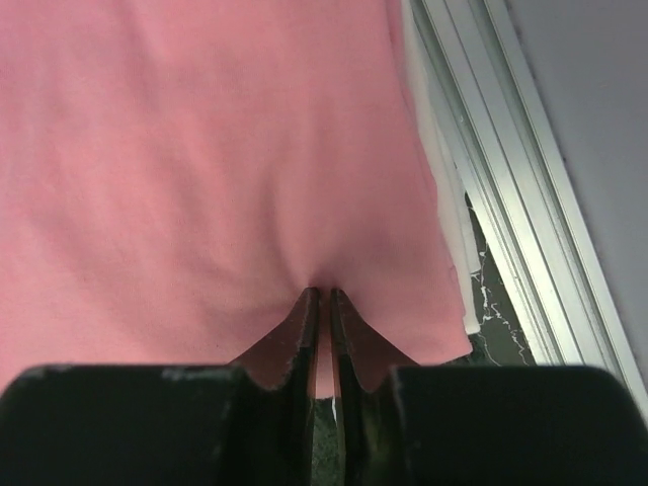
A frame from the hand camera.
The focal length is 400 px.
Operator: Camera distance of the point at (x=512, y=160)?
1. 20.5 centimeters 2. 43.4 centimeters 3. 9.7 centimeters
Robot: 1.
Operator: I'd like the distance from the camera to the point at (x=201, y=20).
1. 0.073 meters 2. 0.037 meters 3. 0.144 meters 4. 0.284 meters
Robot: 3.
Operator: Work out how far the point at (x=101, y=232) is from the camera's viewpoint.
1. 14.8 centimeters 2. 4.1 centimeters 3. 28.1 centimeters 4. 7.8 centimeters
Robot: 1.
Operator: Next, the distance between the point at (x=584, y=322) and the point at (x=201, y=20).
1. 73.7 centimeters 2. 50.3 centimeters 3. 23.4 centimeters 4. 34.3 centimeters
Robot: 3.
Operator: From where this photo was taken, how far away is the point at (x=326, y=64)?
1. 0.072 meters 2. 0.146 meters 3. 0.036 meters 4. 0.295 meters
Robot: 2.
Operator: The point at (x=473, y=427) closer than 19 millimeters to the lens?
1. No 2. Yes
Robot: 1.
